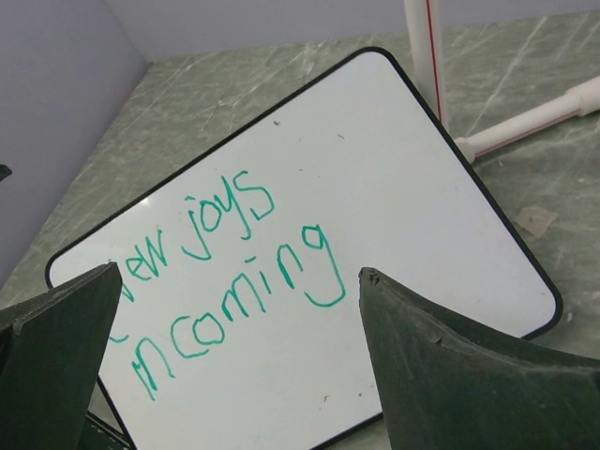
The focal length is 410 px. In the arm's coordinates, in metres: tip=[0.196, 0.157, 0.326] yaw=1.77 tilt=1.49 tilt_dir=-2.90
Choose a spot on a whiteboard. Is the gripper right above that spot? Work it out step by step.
Whiteboard: pixel (337, 189)
Where the gripper would land: (393, 416)
Error right in the image: about 0.006 m (measured parallel to the ground, though from here the point appears left of the landing spot)
Error up in the image: about 0.174 m
Image right, in the arm's axes = (cos(yaw), sin(yaw)) = (cos(1.77), sin(1.77)) = (-0.198, 0.980)
Image up, in the arm's axes = (-sin(yaw), cos(yaw)) = (-0.980, -0.198)
Move = error right * image right + error up * image up = 0.006 * (-0.198, 0.980) + 0.174 * (-0.980, -0.198) = (-0.172, -0.029) m
Target = tip + move = (0.196, 0.157) + (-0.172, -0.029) = (0.024, 0.128) m
Length of the move = sqrt((-0.172)^2 + (-0.029)^2) = 0.174 m
Lined up (within 0.02 m)? 0.174 >= 0.02, so no
